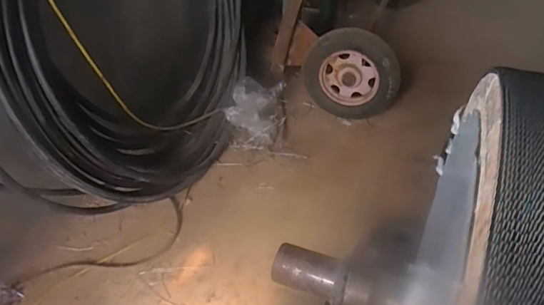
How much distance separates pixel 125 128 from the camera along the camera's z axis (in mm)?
1236

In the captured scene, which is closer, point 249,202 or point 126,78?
point 249,202

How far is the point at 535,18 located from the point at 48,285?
2394mm

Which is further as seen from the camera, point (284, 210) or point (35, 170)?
point (284, 210)

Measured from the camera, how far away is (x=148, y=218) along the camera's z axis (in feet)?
3.933

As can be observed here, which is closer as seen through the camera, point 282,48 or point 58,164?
point 58,164

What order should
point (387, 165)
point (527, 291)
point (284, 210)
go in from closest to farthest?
point (527, 291), point (284, 210), point (387, 165)

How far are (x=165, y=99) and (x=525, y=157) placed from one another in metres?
1.364

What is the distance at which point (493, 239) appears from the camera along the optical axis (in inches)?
11.90

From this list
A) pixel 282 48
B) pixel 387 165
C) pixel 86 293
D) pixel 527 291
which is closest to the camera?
pixel 527 291

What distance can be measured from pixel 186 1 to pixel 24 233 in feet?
3.011

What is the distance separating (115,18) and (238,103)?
0.454 m

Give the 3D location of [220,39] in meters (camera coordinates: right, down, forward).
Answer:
(-0.180, -0.398, 1.535)

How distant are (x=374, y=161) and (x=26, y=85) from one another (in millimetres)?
966

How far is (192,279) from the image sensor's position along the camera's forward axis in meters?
1.059

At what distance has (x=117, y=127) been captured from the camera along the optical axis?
121.2 cm

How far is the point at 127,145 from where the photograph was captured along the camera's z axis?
127.1 cm

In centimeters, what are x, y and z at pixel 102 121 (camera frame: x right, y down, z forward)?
(-45.2, -8.3, 116.2)

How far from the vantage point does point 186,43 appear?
157.7 cm

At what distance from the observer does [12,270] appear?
1006 mm

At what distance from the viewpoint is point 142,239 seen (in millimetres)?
1157

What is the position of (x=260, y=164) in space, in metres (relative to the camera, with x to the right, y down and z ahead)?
(-0.035, 0.037, 1.372)

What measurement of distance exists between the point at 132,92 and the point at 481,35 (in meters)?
1.703
